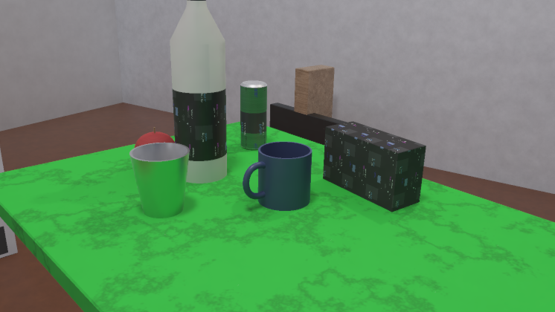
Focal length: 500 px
The cup at 161,177 lies at roughly 70.1 centimetres from the camera.
From the lens, the spot at pixel 196,7 is about 78.4 centimetres away.
The distance separating the can at 253,114 and the mug at 281,176 is roughly 27.8 centimetres.
